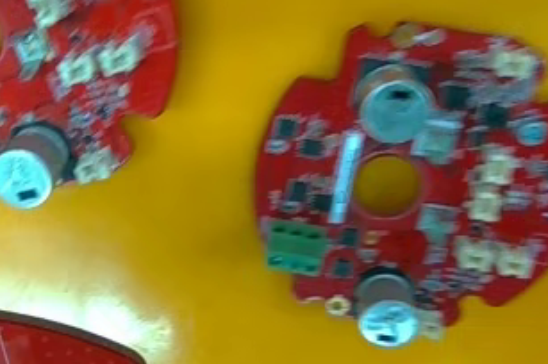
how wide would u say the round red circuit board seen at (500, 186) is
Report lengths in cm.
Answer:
9.4
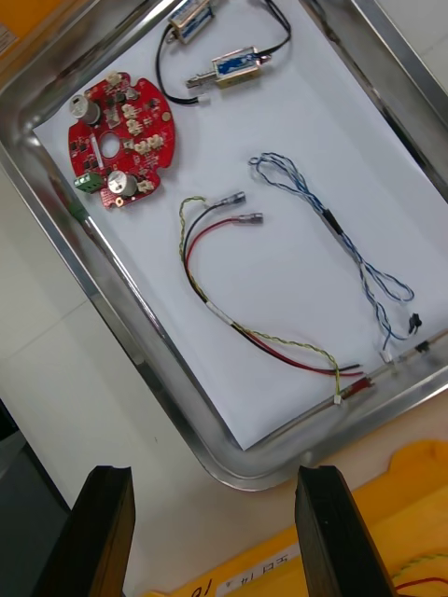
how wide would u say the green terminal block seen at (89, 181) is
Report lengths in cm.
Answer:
1.5
